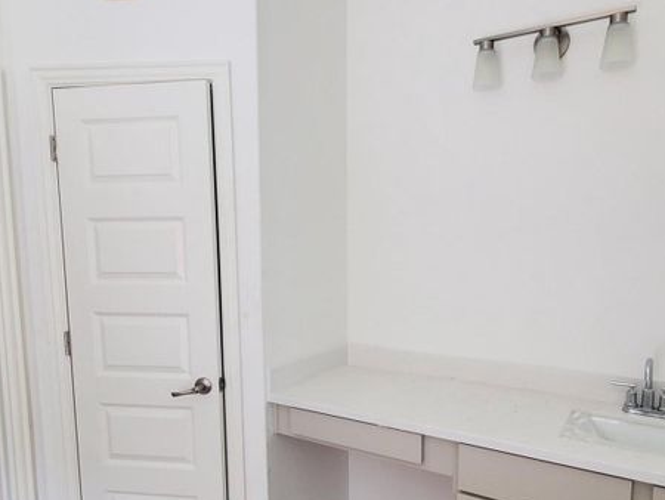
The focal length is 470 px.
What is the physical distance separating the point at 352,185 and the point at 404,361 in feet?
2.96

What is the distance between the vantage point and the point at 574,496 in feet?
4.05

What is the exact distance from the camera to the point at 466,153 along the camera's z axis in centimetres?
204

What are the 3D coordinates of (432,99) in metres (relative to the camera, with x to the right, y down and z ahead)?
(0.47, -0.66, 2.13)

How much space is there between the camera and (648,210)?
5.34ft

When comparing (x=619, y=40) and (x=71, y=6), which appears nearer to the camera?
(x=619, y=40)

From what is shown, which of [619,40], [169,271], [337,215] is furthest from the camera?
[337,215]

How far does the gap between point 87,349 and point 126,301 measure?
269 millimetres

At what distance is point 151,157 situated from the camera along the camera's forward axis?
1.92 m

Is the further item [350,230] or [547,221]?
[350,230]

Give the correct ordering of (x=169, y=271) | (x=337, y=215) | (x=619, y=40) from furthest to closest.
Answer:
(x=337, y=215), (x=169, y=271), (x=619, y=40)

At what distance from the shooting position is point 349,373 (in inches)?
86.7

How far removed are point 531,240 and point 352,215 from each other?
88 cm

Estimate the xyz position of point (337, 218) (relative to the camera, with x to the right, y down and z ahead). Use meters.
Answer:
(0.04, -0.14, 2.32)

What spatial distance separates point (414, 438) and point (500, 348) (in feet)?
2.09

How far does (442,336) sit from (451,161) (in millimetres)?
792

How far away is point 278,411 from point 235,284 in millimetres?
549

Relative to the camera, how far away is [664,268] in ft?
5.22

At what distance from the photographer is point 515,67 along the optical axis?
1919mm

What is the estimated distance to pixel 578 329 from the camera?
5.77 feet

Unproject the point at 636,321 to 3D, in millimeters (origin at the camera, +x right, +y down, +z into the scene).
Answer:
(1168, 276, 1642)

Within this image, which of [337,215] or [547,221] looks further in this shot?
[337,215]

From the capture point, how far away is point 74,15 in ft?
6.64
